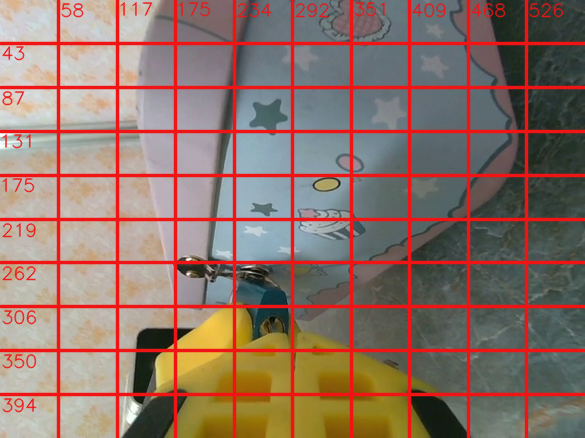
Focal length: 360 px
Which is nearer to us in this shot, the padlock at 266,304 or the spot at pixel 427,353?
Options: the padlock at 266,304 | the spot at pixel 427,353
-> the padlock at 266,304
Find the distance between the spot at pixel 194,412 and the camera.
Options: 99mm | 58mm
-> 58mm
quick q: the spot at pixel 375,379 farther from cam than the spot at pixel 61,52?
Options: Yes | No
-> No
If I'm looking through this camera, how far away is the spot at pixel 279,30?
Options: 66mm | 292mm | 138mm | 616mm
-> 66mm
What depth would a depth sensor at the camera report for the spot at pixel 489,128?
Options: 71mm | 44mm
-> 71mm
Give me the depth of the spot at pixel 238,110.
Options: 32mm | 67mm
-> 67mm
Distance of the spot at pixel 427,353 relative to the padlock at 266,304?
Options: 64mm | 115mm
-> 115mm
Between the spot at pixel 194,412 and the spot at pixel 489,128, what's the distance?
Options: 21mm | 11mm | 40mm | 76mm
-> 76mm
